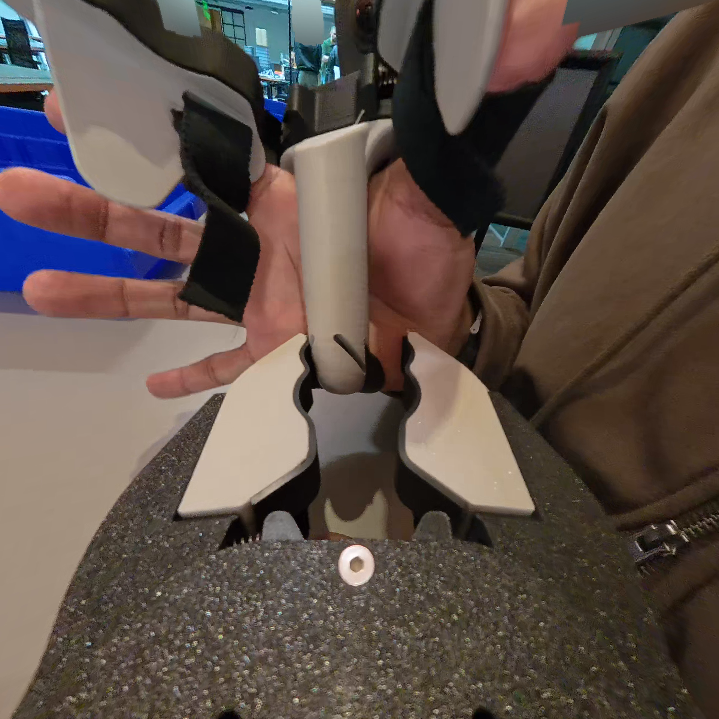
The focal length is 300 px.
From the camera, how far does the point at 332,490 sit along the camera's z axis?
0.176 m

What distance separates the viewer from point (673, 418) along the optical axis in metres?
0.119

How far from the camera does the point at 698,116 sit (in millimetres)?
126

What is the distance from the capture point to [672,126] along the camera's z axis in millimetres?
138

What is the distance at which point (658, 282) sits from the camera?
11.7 centimetres

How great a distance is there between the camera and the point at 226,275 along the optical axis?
0.363 feet

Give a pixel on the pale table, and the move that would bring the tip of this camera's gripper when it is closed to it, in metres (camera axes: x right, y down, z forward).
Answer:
(78, 428), offset (-0.170, 0.051, 0.039)

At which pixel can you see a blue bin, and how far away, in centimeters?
[38,240], 22.9 centimeters

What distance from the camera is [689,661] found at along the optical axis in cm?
9.1

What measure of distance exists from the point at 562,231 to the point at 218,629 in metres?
0.272

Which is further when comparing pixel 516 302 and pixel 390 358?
pixel 516 302

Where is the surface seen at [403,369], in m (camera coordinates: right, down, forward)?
(0.019, 0.004, 0.129)

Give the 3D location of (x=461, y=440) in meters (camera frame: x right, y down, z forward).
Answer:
(0.026, 0.021, 0.076)

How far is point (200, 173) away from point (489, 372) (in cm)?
19.9

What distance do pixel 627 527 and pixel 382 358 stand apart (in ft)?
0.382

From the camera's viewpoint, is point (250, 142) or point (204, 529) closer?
point (204, 529)

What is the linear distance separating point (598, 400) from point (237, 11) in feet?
23.346

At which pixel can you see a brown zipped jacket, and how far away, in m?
[603,311], 0.133 m

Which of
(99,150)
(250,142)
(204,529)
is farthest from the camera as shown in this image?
(250,142)

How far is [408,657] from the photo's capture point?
0.041m
